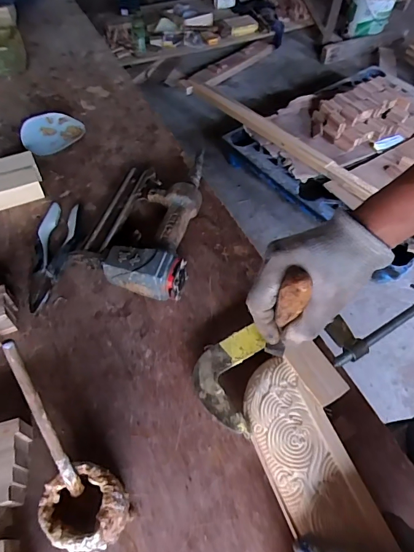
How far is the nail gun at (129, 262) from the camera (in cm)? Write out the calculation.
Edges: (151, 169), (151, 299)
Real size ≈ 19.9 cm
Size in pixels = 299 − 169 = 130 px
Focal length ≈ 380 px
Distance = focal length × real size ÷ size in pixels = 380 × 19.9 ÷ 130 = 58.2 cm
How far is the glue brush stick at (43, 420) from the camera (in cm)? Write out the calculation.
Edges: (4, 341), (79, 495)
Real size ≈ 12.7 cm
Size in pixels = √((79 − 4)² + (495 − 341)²) = 171 px
Distance = focal length × real size ÷ size in pixels = 380 × 12.7 ÷ 171 = 28.2 cm
